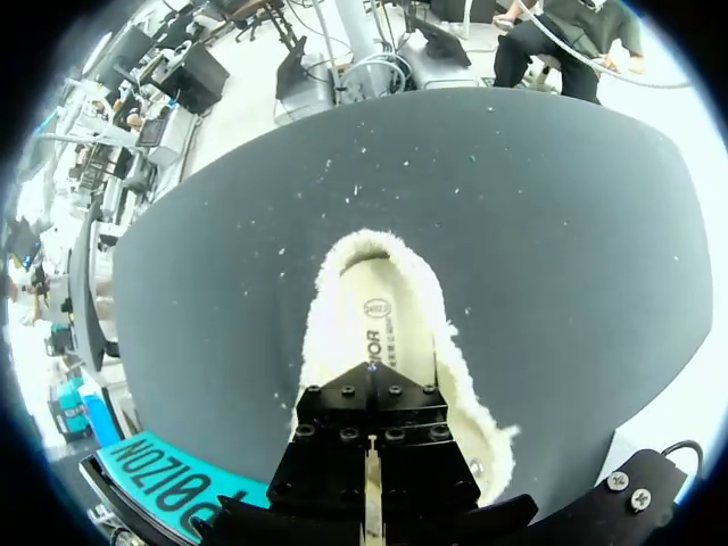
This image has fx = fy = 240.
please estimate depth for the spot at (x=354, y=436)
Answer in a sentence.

The z-distance from the camera to the spot at (x=354, y=436) is 2.6 in.

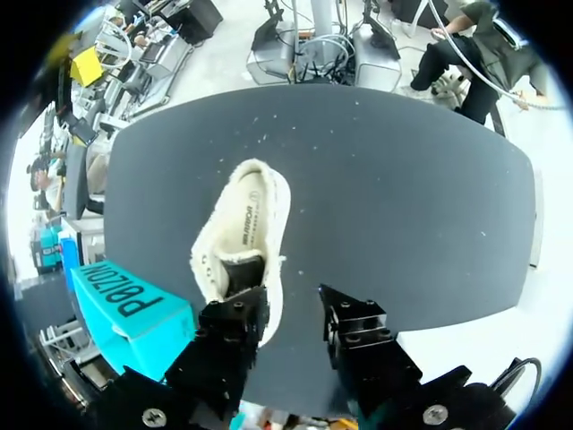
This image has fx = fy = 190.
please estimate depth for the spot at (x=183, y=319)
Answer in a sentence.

The z-distance from the camera to the spot at (x=183, y=319) is 10.7 in.

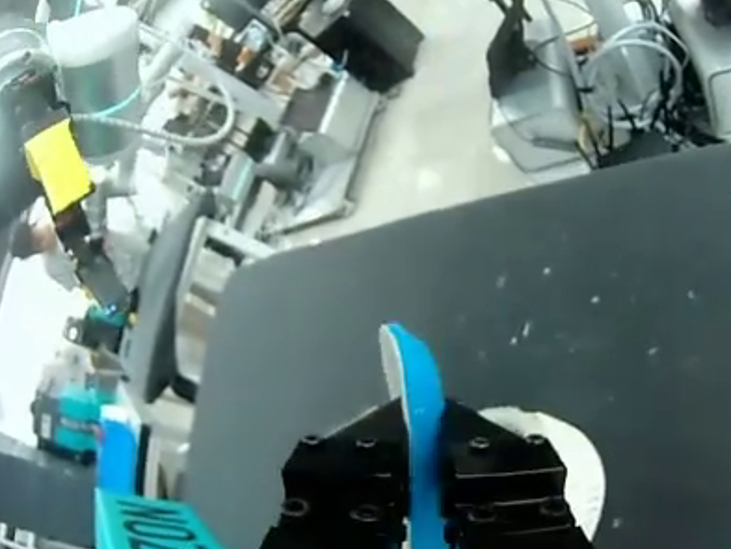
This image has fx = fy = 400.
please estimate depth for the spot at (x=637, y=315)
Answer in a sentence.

The z-distance from the camera to the spot at (x=637, y=315) is 6.5 in.

